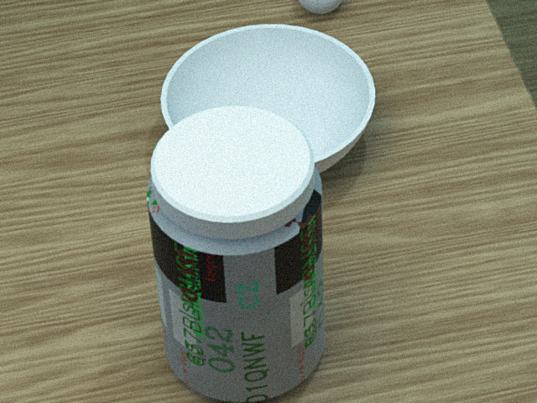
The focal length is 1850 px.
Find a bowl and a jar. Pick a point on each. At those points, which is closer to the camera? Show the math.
Bowl: pixel (278, 83), depth ≈ 105.4 cm
Jar: pixel (238, 253), depth ≈ 82.7 cm
Depths: 82.7 < 105.4
Closer: jar
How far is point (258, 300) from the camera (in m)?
0.851
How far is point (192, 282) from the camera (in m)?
0.848
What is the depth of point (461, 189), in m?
1.007
